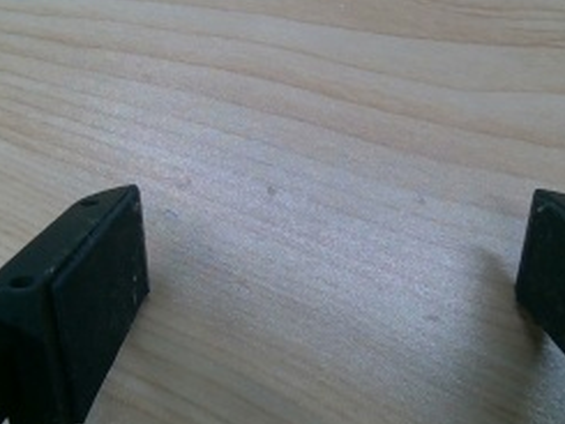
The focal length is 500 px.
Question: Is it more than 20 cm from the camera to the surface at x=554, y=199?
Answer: no

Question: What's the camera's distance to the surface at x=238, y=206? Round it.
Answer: around 11 cm

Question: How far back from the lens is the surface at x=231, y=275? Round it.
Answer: around 10 cm

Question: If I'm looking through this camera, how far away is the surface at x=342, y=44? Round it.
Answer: around 13 cm

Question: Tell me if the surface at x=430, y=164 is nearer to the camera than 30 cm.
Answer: yes

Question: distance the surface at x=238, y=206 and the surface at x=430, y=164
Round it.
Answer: around 4 cm

